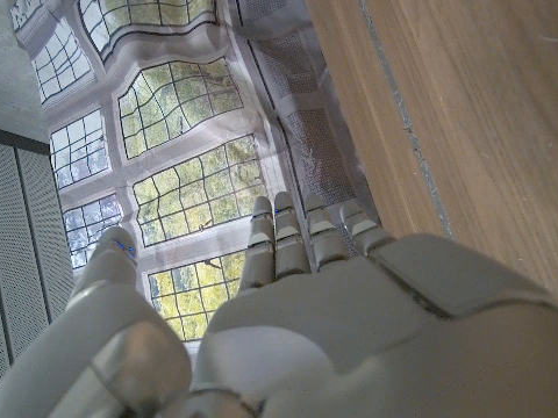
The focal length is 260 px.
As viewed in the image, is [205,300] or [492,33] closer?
[492,33]

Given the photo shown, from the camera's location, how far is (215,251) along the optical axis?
0.582 meters

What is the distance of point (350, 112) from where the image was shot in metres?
0.563

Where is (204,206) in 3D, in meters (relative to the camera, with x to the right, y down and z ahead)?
(-0.178, -0.006, 0.590)

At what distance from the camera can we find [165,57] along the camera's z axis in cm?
61.5

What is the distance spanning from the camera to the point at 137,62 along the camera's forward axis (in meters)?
0.601

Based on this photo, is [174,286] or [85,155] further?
[85,155]

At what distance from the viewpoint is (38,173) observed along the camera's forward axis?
1.359 metres

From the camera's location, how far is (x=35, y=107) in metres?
1.187

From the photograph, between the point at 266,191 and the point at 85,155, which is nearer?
the point at 266,191

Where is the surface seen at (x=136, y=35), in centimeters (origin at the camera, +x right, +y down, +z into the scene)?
(-35.2, -39.2, 60.8)

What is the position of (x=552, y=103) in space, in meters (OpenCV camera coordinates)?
(0.157, -0.056, 0.172)

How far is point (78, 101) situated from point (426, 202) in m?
0.899

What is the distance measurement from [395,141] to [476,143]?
15.9 centimetres

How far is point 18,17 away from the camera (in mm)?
751

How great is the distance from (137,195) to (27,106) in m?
1.110

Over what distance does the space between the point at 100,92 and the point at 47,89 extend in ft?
0.753

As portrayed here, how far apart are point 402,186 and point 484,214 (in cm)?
16.7

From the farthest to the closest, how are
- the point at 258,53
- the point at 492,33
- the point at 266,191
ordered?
1. the point at 258,53
2. the point at 266,191
3. the point at 492,33

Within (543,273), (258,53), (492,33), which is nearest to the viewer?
(492,33)

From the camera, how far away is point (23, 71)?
39.21 inches

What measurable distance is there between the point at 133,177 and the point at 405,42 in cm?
63.1

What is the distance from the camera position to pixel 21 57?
0.940m
